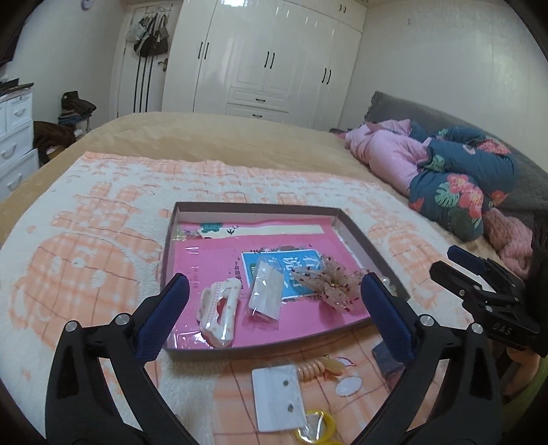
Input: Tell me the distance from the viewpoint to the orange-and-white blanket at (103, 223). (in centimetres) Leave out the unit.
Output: 26
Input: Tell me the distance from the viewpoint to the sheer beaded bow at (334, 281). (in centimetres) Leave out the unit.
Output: 25
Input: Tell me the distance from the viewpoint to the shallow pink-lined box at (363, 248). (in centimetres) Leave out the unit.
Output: 33
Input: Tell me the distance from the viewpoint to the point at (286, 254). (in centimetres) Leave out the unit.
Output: 31
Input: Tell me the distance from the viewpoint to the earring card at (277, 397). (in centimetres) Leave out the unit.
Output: 13
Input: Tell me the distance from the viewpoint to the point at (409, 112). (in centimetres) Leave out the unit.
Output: 142
